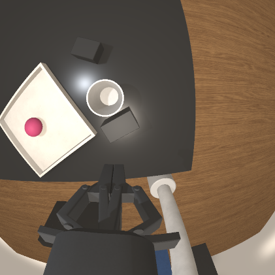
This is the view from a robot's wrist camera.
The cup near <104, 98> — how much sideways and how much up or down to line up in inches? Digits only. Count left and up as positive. (1.6, 1.8)
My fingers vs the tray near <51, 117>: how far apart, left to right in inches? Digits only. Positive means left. 7.9
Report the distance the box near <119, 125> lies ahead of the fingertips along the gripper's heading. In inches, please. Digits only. 6.8
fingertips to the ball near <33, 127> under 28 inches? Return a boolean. True
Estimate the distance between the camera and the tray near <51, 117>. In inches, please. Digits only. 14.6
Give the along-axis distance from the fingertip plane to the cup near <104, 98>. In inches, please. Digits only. 9.8
